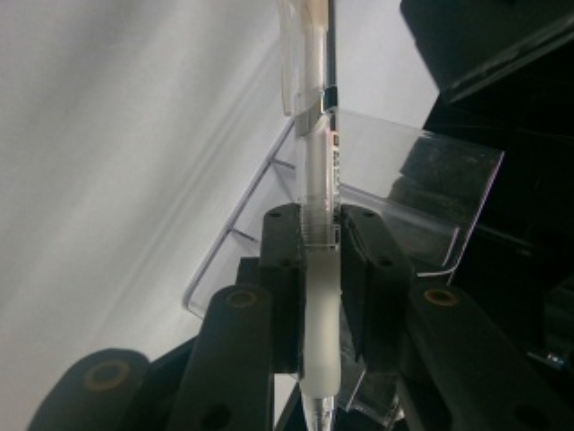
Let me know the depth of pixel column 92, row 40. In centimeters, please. 10.2 cm
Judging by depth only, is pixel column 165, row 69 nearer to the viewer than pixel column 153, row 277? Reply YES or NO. YES
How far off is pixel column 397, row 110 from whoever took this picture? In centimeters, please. 35.9 cm
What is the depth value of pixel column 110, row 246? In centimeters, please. 13.4 cm
